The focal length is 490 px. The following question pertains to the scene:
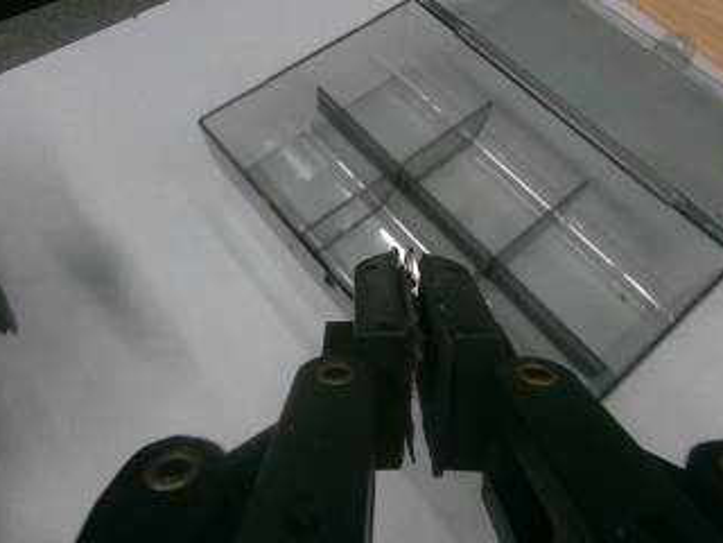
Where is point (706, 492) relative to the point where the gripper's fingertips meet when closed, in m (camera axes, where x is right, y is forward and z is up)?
(0.031, -0.057, -0.017)

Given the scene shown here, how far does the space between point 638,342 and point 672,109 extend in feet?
0.48

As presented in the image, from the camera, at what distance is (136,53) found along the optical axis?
0.929ft

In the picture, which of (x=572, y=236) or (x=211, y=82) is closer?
(x=572, y=236)

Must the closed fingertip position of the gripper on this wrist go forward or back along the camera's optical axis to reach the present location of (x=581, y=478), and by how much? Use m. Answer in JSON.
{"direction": "back", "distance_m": 0.059}

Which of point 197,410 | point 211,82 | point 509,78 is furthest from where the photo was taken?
point 211,82

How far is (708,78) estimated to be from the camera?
27.3 cm

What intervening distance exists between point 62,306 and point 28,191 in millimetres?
69

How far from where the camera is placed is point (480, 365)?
0.254 ft

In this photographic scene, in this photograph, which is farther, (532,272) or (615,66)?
(615,66)

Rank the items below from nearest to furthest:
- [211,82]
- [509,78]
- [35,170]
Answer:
1. [509,78]
2. [35,170]
3. [211,82]

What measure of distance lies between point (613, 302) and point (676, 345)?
3.1 centimetres

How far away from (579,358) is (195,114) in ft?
0.74

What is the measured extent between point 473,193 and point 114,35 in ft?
0.76

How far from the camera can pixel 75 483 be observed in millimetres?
188

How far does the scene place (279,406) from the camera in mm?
201

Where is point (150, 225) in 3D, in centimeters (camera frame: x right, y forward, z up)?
(-10.2, 23.5, 2.2)

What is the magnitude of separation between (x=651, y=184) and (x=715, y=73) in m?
0.16

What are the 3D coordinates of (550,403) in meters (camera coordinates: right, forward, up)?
(0.026, 0.066, -0.018)

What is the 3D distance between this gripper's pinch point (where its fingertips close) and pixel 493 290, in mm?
117

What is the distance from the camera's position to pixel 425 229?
9.15 inches

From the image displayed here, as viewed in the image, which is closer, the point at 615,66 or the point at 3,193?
the point at 3,193

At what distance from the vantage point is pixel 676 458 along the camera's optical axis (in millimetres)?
194

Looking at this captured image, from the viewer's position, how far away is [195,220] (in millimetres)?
237

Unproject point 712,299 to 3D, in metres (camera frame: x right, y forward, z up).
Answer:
(0.159, 0.221, -0.013)

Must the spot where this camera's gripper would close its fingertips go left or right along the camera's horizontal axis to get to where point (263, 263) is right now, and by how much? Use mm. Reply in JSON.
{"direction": "left", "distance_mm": 54}

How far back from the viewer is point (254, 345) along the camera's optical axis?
0.21 meters
